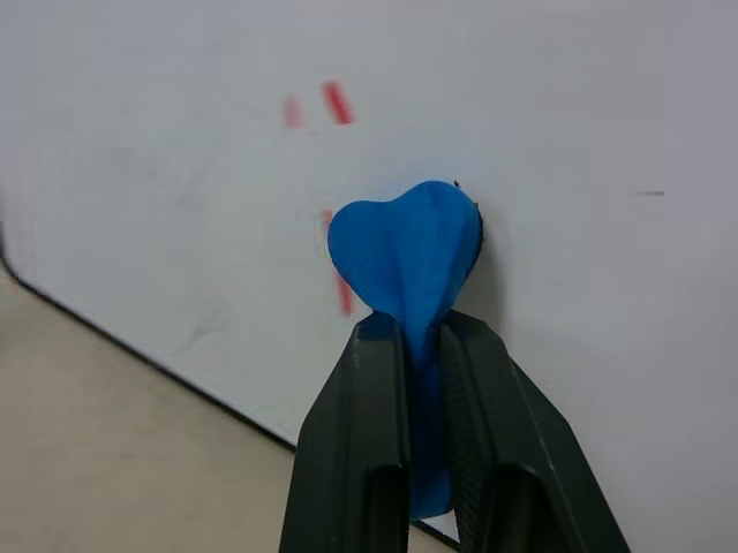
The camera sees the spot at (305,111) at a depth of 11.9 centimeters.
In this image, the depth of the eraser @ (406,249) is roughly 9.6 centimeters.
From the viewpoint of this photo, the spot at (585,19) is 8.7 centimeters away.
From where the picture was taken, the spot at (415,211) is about 9.7 centimeters away.
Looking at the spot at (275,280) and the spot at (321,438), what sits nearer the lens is the spot at (321,438).
